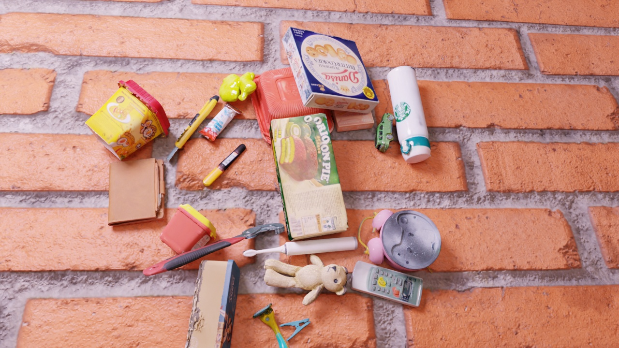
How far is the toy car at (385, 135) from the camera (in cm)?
97.7
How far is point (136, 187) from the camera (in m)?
0.858
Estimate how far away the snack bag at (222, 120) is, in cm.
95.7
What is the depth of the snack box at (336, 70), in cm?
95.6
